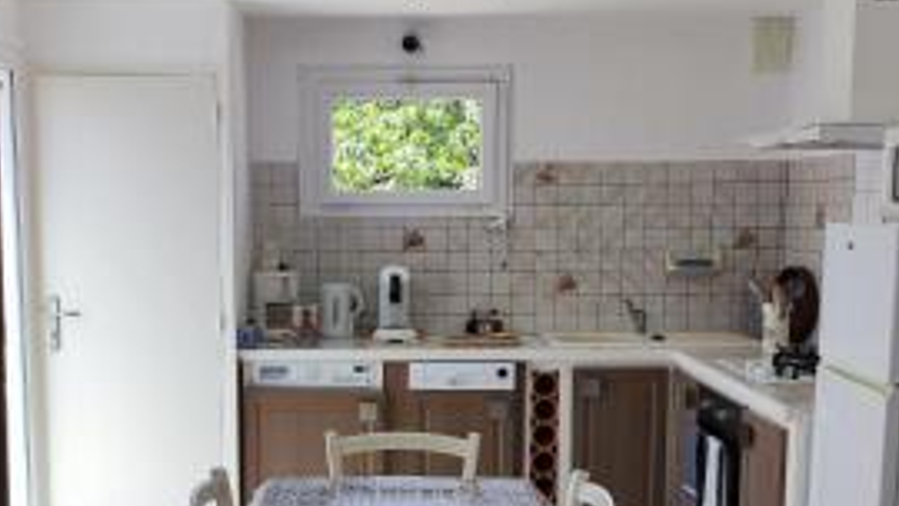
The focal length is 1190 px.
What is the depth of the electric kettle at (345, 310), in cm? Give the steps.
Edge pixels: (342, 281), (342, 339)
Real size: about 24.5 cm
Apparent size = 339 - 281 = 58 px
Distance = focal length * real size / apparent size = 1190 * 24.5 / 58 = 502.7 cm
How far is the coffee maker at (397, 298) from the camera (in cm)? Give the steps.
Edge pixels: (395, 263), (395, 342)
Real size: about 33.7 cm
Apparent size = 342 - 263 = 79 px
Distance = focal length * real size / apparent size = 1190 * 33.7 / 79 = 507.6 cm
